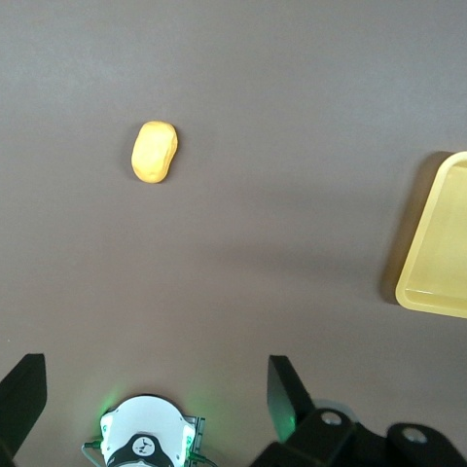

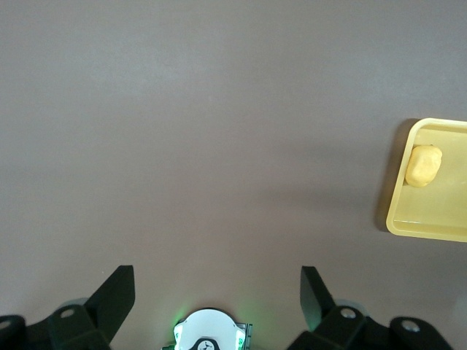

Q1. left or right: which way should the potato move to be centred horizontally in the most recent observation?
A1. left

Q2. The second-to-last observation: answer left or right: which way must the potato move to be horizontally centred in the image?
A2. right

